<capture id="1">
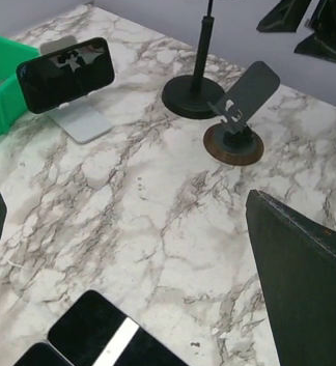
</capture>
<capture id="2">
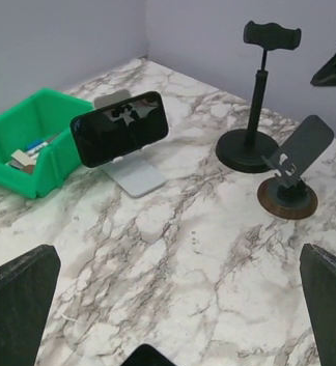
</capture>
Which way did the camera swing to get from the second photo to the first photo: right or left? right
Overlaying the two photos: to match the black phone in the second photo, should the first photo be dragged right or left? right
